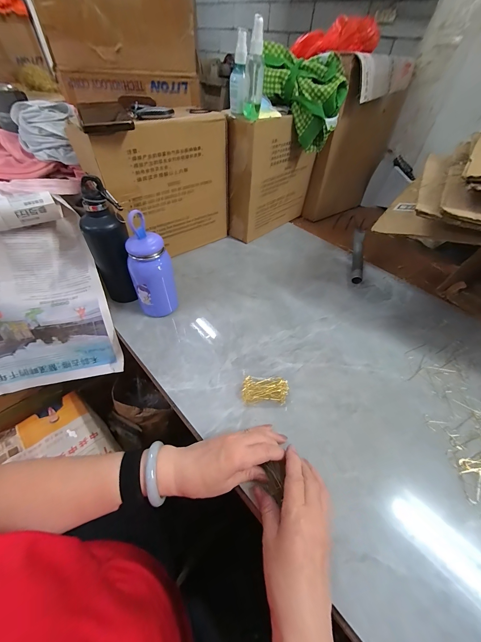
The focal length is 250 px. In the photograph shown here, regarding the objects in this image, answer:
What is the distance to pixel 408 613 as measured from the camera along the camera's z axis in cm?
25.0

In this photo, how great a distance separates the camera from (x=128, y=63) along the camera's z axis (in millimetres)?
593

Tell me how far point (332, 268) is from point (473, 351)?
34.1 cm

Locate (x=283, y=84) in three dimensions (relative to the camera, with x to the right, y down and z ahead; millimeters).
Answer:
(99, -534, 572)

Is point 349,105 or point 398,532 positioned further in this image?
point 349,105

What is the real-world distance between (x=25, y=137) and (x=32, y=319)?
1.225 ft

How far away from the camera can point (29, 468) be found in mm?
274

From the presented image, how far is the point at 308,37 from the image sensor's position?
2.033ft

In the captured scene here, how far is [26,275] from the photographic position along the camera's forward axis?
1.536 feet

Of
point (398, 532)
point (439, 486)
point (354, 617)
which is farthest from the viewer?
point (439, 486)

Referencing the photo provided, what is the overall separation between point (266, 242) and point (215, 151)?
258mm

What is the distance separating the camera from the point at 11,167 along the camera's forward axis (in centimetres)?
52.3

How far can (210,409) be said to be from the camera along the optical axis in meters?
0.386

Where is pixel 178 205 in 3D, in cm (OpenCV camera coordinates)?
(-14.2, -26.7, 58.6)

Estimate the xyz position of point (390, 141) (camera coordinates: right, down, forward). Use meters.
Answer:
(0.526, -0.629, 0.877)

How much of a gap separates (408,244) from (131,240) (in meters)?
0.796

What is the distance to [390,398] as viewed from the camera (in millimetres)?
412

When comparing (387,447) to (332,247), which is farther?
(332,247)

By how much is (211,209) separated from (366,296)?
17.36 inches

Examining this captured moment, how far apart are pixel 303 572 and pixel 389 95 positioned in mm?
1056

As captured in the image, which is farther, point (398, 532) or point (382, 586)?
point (398, 532)

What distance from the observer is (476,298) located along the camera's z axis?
24.31 inches

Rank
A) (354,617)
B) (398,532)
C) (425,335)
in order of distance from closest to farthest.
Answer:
(354,617) → (398,532) → (425,335)
